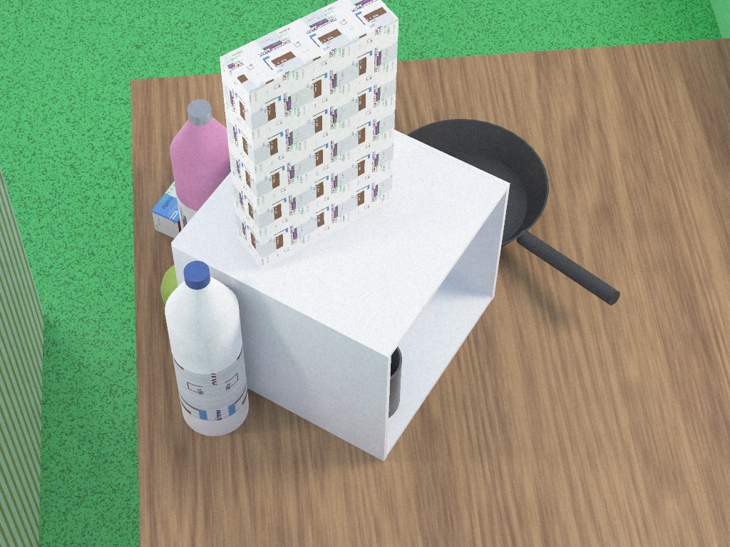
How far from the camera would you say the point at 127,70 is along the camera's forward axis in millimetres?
3209

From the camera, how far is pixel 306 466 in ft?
6.453

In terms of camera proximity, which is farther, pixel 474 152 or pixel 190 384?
pixel 474 152

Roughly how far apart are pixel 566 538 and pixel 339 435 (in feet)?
1.044

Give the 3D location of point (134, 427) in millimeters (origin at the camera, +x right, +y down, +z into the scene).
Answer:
(-410, 274, 2719)

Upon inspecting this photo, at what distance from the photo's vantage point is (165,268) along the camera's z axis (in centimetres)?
214.4

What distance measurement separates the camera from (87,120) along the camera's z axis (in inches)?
123.20

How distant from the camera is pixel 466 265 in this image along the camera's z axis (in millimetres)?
2087

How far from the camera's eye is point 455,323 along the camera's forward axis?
208.8 cm

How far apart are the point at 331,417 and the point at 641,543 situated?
0.420m

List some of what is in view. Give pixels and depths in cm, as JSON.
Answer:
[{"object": "box", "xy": [311, 126], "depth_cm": 168.1}]

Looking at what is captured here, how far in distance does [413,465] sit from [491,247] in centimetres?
30.5

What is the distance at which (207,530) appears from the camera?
1.915m

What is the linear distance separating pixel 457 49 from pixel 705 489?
4.987 feet

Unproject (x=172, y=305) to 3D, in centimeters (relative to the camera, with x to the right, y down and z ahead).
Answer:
(-22.8, 3.7, 180.6)

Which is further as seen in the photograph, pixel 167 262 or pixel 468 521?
pixel 167 262

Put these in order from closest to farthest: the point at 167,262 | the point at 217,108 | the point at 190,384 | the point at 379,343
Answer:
the point at 379,343
the point at 190,384
the point at 167,262
the point at 217,108

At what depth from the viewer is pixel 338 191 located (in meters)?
1.808
